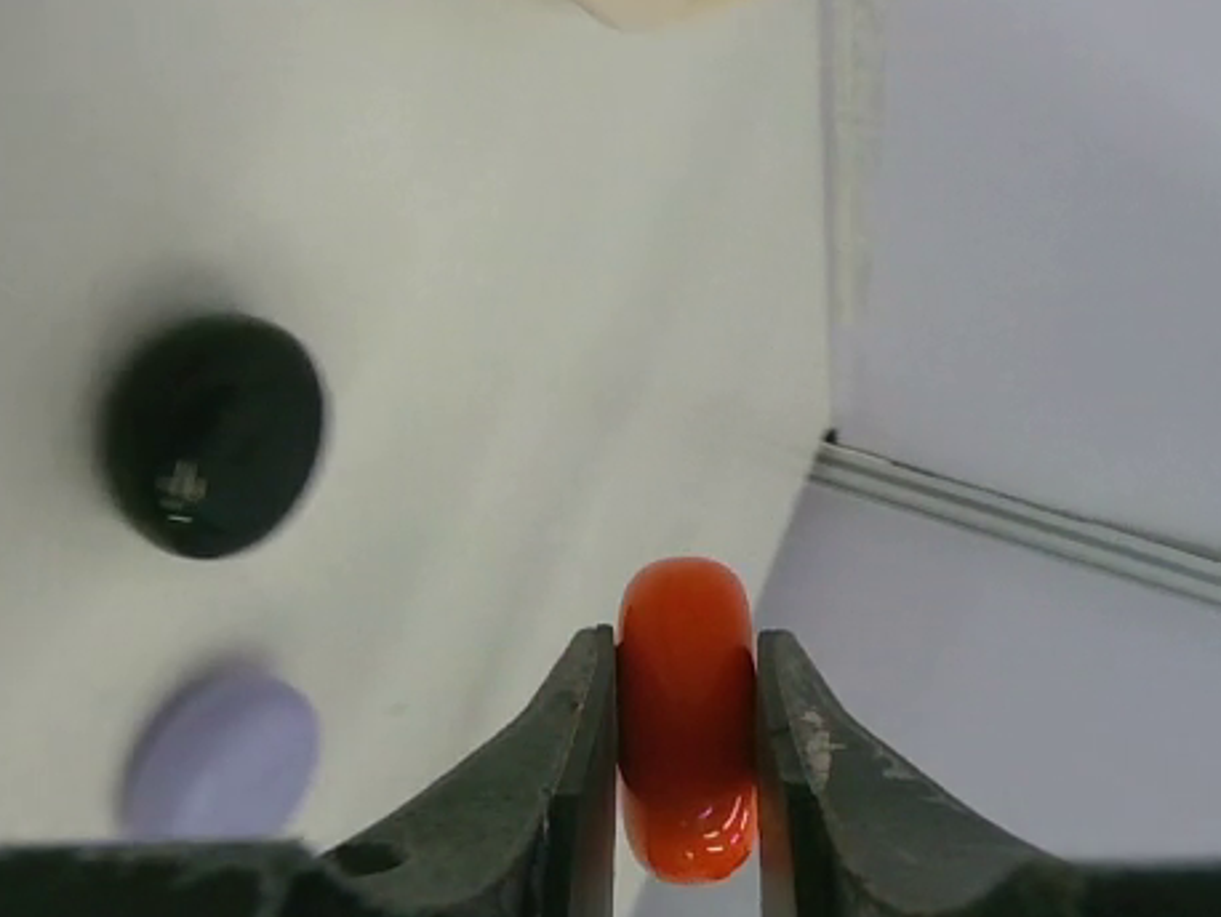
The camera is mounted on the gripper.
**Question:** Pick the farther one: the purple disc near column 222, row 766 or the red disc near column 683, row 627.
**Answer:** purple disc

